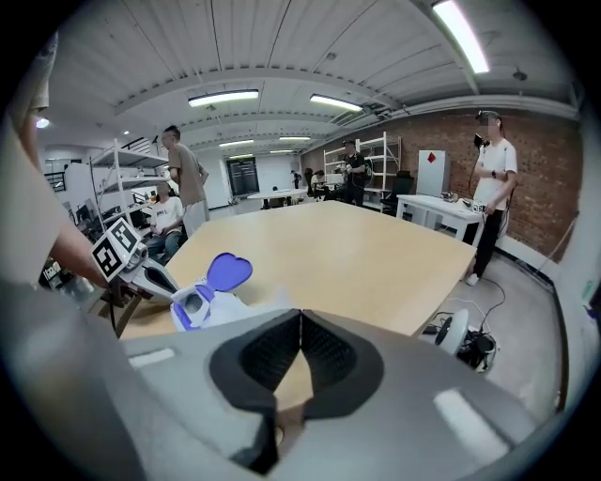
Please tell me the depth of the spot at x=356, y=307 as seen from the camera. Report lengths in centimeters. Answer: Approximately 22 cm.
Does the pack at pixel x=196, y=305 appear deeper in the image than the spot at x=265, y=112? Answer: no
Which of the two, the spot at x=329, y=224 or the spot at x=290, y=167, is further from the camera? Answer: The spot at x=290, y=167 is the farther one.
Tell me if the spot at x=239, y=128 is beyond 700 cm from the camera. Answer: no
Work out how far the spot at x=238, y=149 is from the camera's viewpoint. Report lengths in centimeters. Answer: Approximately 512 cm.
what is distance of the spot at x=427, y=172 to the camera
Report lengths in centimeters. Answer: Close to 203 cm.
